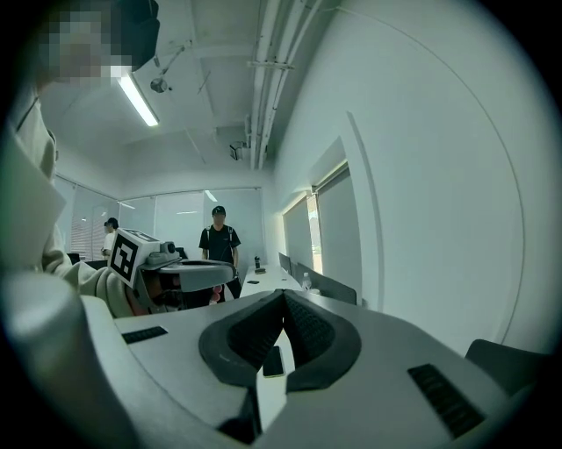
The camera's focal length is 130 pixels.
Looking at this photo, what's the depth of point x=383, y=223 in m? Reply in plain English. -> The depth at point x=383, y=223 is 0.46 m.
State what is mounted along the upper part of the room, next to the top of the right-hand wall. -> Long white pipes
Point x=180, y=239 to the person seen at x=218, y=242, how far in m? Reply in plain English. -> The 3D distance between point x=180, y=239 and the person seen at x=218, y=242 comes to 1.26 m.
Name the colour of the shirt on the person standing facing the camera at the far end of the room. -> Black
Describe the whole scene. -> A wide, round-edged view shows a white room with pipes and a bright strip light overhead, and windows with blinds along the right wall. A gripper with dark jaws fills the foreground, and another device with a black-and-white square marker is on the left, beside a person close to the camera. Further back, a person in dark clothes and a cap stands near a long white table, and another person is at the far left.
Estimate the real-world distance between point x=383, y=223 and point x=299, y=277. (Unit: m) Reply in plain English. -> The distance from point x=383, y=223 to point x=299, y=277 is 0.95 m.
